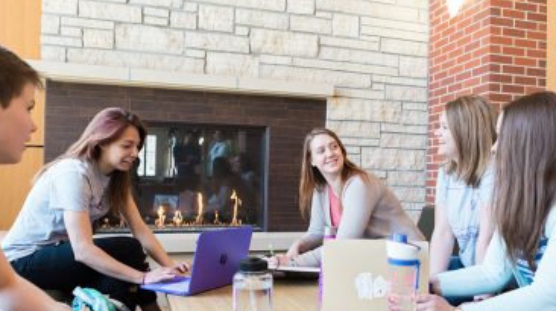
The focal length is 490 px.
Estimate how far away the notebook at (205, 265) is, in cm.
147.0
